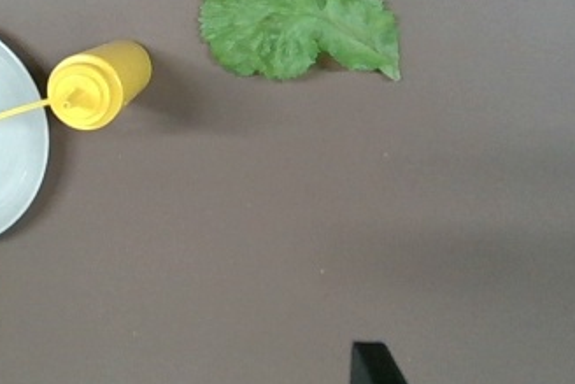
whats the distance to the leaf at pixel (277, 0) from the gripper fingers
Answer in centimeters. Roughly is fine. 39
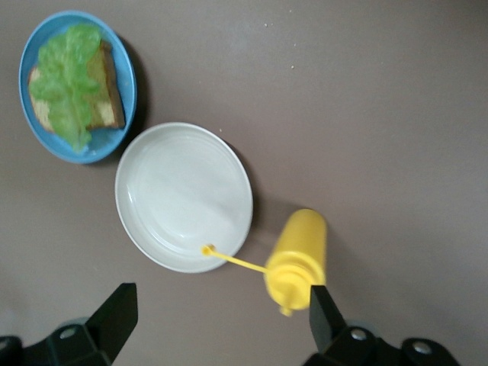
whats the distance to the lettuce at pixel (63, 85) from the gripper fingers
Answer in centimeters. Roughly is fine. 37
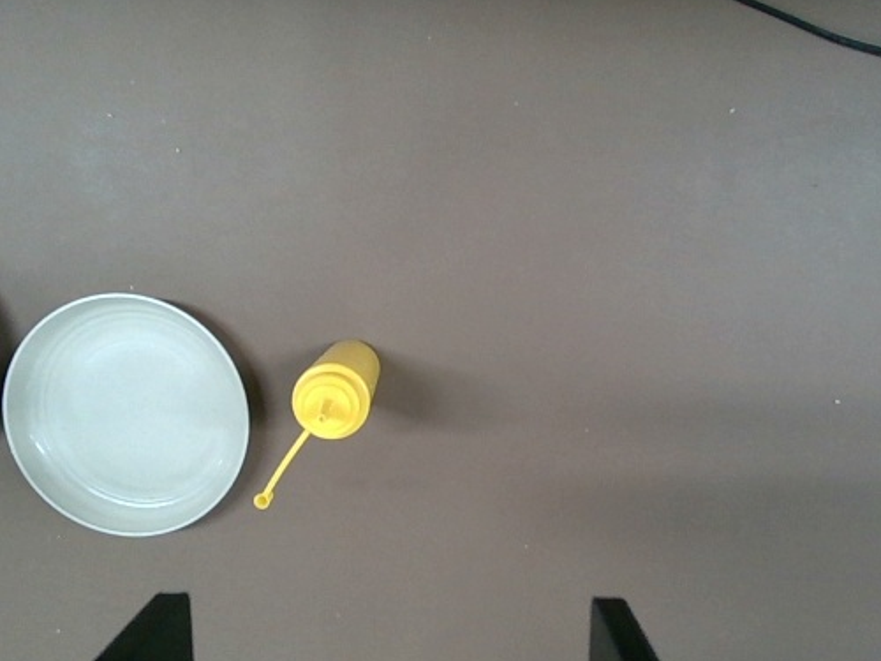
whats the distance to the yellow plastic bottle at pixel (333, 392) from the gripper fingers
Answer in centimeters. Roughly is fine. 25
